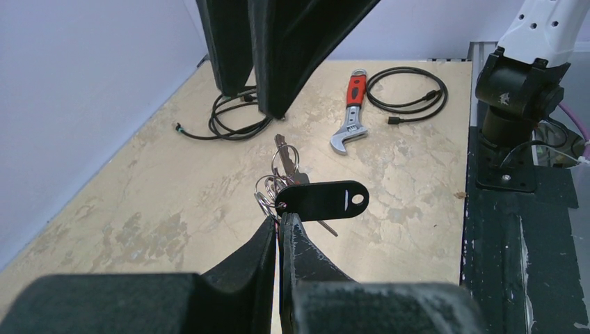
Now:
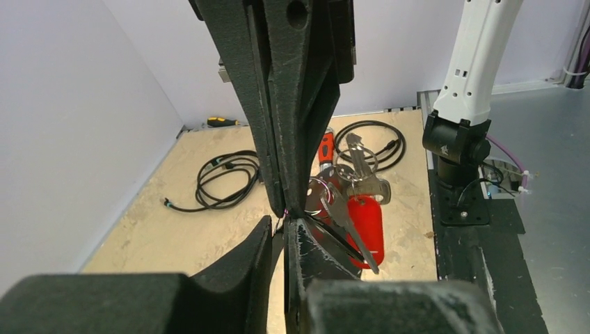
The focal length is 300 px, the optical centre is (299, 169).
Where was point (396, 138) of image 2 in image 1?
[437, 88]
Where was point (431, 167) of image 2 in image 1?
[473, 124]
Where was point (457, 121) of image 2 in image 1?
[529, 61]
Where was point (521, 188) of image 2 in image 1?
[582, 158]
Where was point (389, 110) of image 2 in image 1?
[433, 60]
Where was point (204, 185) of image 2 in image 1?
[219, 114]
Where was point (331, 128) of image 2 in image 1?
[364, 70]
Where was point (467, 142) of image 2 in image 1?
[537, 89]
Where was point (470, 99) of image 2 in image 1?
[555, 31]
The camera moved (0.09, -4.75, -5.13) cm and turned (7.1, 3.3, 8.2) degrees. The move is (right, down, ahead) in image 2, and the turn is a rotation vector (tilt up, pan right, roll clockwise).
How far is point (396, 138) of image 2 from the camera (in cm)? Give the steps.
In image 1: (437, 88)
Lens distortion: small
Without the rotation = (437, 88) rotated by (-7.1, -3.3, -8.2) degrees = (403, 112)
Parallax in y = 112 - 138 = -26 px
Pixels from centre = 112 - 169 = -57 px
Depth = (focal length * move down - pixels from centre * move ahead) / parallax = (300 * (-4.75) - (-57) * (-5.13)) / (-26) = (-1425 - 292.41) / (-26) = -1717.41 / (-26) = 66.1 cm
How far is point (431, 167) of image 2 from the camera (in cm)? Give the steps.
In image 1: (473, 124)
Lens distortion: small
Without the rotation = (473, 124) rotated by (-7.1, -3.3, -8.2) degrees = (443, 140)
Parallax in y = 140 - 167 = -27 px
Pixels from centre = 140 - 169 = -29 px
Depth = (focal length * move down - pixels from centre * move ahead) / parallax = (300 * (-4.75) - (-29) * (-5.13)) / (-27) = (-1425 - 148.77) / (-27) = -1573.77 / (-27) = 58.3 cm
